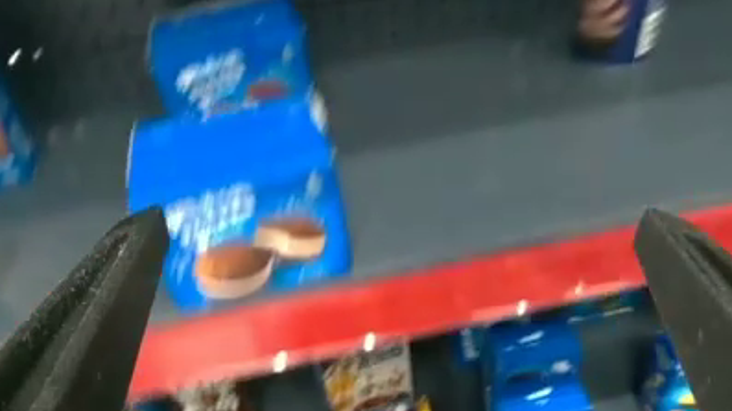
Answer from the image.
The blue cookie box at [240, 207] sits 12.4 inches from the camera.
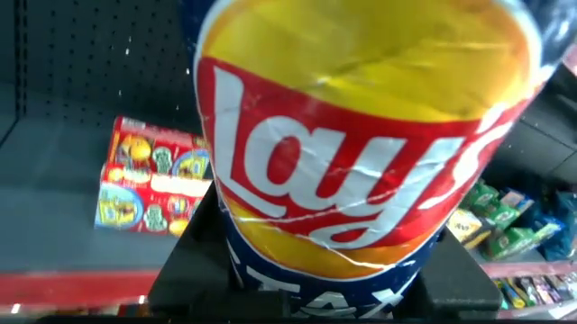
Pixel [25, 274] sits 12.7 inches from the camera.
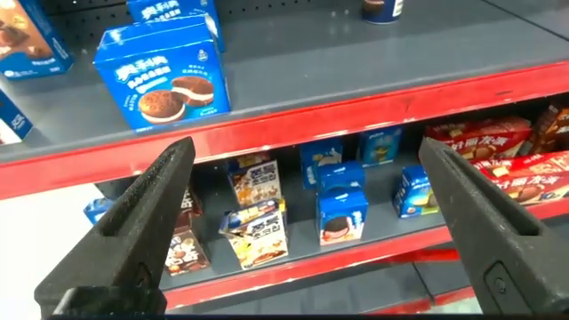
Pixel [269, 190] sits 26.9 inches from the camera.
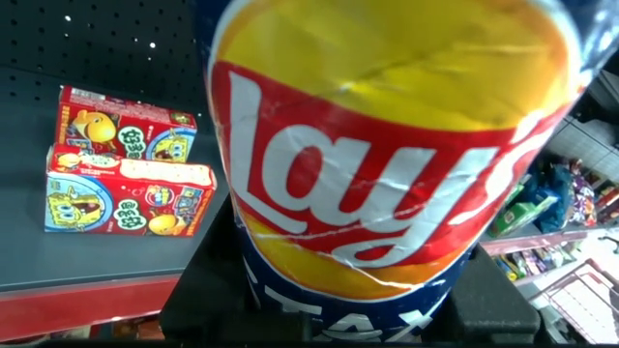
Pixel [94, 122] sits 14.3 inches from the camera.
